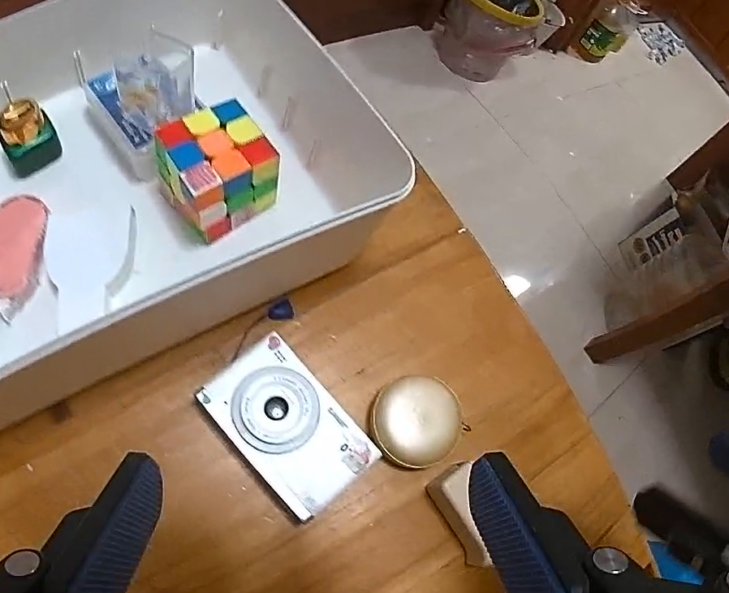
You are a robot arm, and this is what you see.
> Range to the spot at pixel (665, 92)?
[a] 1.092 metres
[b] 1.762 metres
b
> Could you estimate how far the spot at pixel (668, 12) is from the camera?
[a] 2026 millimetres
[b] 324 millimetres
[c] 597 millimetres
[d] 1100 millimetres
a
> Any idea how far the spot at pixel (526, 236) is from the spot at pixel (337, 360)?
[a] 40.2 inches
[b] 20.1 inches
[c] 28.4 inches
a
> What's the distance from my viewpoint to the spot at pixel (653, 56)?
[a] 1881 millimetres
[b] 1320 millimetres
a
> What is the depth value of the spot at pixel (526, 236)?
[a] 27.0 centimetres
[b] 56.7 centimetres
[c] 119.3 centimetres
c
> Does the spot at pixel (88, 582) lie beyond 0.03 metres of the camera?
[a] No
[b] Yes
b
